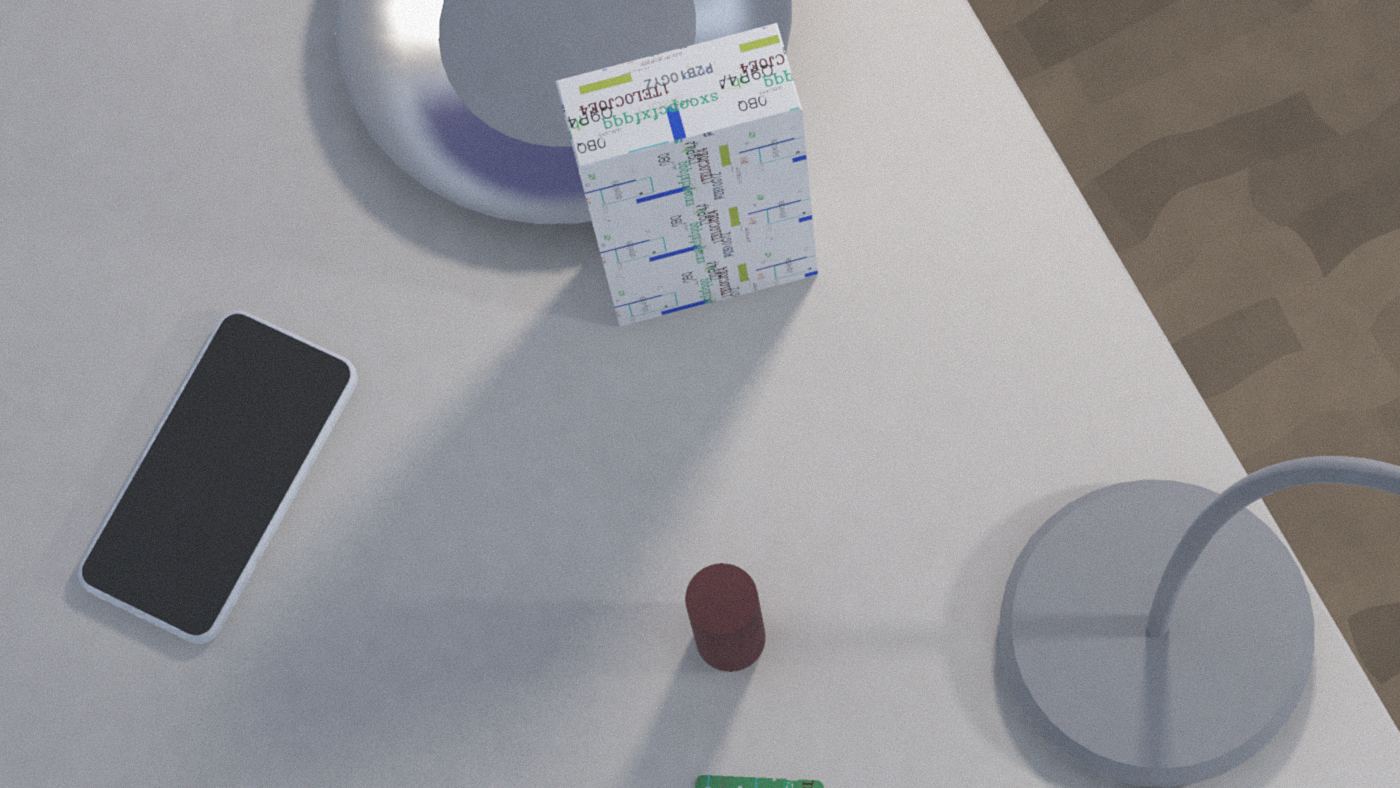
[INFO] the box located at (694, 173) depth value (feet): 4.5
[INFO] the spot at pixel (1217, 122) depth value (feet): 7.6
[INFO] 3D distance between the spot at pixel (908, 350) and the spot at pixel (1093, 757) (feet): 0.7
